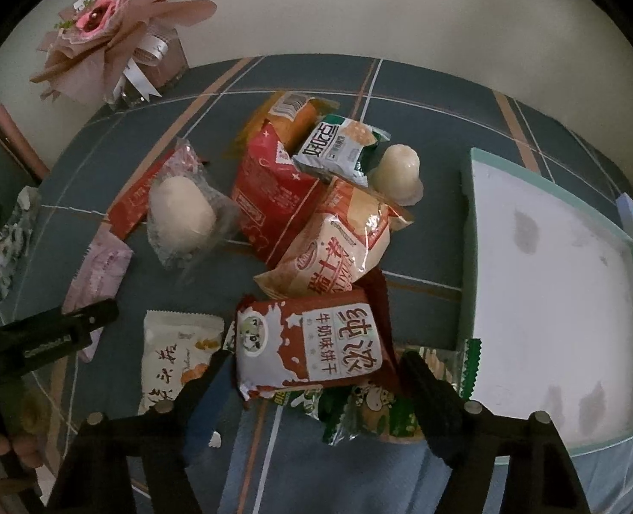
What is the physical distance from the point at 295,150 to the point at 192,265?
0.404 ft

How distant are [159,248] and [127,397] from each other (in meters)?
0.117

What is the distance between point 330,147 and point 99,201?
27.9cm

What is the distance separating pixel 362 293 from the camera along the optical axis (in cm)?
11.2

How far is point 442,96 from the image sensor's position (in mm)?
276

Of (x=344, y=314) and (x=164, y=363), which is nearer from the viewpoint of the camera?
(x=344, y=314)

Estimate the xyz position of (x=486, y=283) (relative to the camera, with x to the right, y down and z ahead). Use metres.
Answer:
(0.123, 0.016, 0.161)

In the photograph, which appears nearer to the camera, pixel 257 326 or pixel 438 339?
pixel 257 326

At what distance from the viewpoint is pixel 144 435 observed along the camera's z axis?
5.0cm

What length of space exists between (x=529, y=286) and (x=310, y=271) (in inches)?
6.81

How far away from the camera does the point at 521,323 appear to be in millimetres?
145

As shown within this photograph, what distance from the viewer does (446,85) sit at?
0.293 metres

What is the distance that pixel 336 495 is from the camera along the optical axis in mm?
107

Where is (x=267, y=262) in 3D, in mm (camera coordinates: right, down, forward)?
(-34, 4, 180)

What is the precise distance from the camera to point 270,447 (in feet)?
0.410

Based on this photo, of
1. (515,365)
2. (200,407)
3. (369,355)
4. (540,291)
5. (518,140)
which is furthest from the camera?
(518,140)

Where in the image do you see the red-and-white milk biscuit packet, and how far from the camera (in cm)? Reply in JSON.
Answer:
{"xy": [311, 345], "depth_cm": 10.4}

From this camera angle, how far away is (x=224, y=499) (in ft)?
0.348
